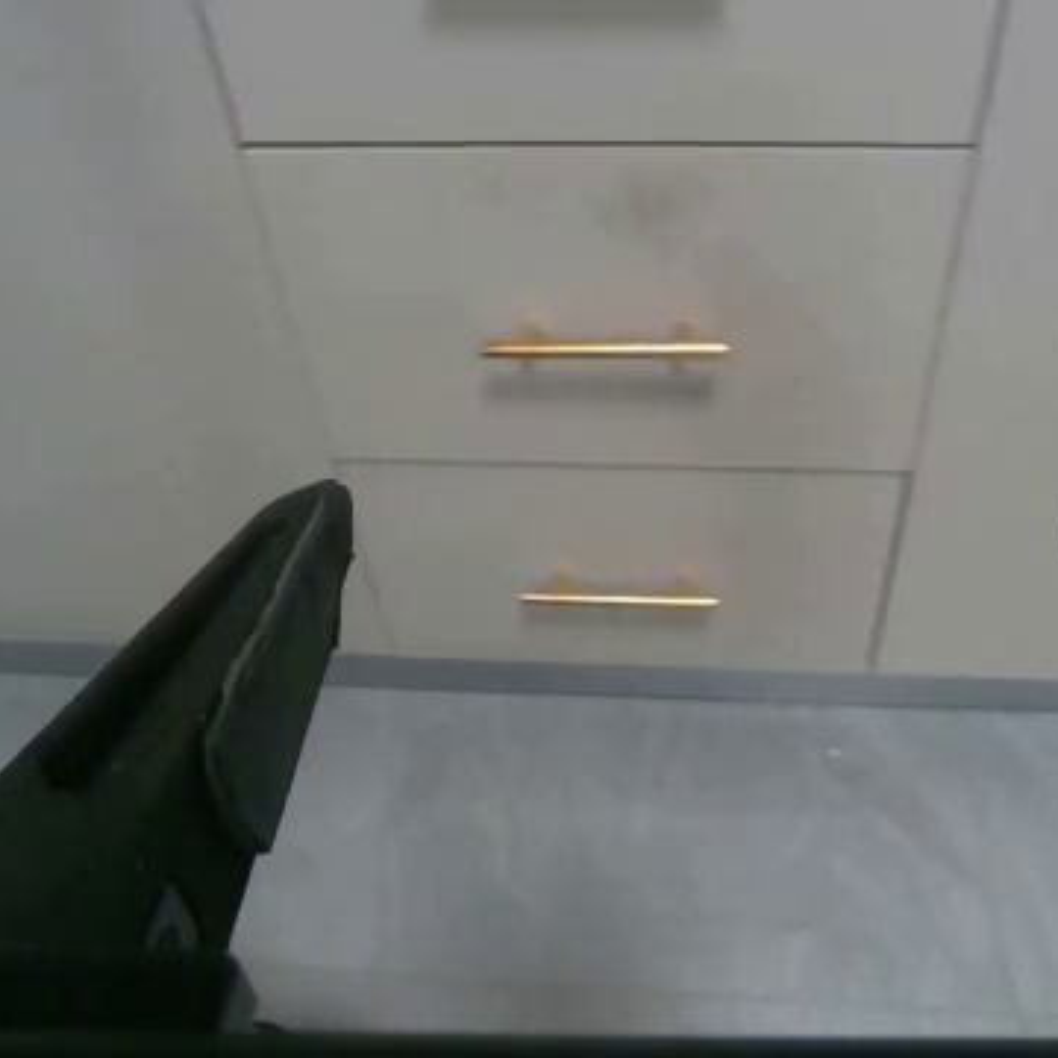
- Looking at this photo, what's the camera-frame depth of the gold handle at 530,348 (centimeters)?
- Close to 57.8 cm.
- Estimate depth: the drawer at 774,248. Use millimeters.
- Close to 538 mm.
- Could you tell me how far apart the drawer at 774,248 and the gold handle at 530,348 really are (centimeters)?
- 15.4 cm or so.
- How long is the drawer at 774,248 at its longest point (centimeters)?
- I'd guess 38.5 cm.
